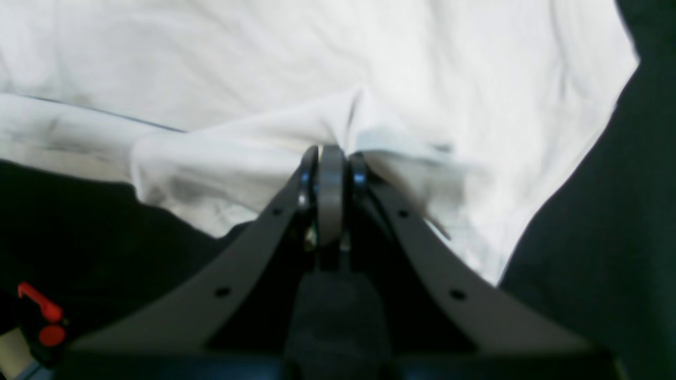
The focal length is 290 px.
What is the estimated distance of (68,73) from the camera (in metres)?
0.171

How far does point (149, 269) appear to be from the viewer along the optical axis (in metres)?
0.237

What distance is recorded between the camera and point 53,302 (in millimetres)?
274

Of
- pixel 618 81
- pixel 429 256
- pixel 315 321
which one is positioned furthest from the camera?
pixel 315 321

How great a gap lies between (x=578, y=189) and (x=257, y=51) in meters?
0.196

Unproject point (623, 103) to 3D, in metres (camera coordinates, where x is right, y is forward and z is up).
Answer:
(0.143, 0.142, 0.043)

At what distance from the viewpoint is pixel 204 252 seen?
22.0 cm

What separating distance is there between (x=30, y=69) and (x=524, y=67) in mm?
283

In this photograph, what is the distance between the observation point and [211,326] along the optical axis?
0.049m

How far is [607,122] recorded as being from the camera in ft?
0.478

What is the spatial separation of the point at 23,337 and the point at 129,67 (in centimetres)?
27.3

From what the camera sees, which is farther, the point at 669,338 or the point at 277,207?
the point at 669,338

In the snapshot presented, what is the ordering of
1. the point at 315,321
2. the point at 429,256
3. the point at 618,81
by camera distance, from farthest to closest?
the point at 315,321
the point at 618,81
the point at 429,256

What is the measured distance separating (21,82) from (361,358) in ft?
0.965

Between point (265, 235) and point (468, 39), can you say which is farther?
point (468, 39)

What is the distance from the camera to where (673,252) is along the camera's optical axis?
15.8 cm

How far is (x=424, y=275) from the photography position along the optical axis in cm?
6.3

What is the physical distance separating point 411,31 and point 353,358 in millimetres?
226

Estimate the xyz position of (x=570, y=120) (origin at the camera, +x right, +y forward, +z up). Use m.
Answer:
(0.118, 0.146, 0.036)

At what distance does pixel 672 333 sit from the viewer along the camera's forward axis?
0.171 metres

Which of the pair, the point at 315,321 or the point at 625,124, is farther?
the point at 315,321

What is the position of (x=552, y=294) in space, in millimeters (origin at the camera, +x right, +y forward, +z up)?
(133, 178, -65)
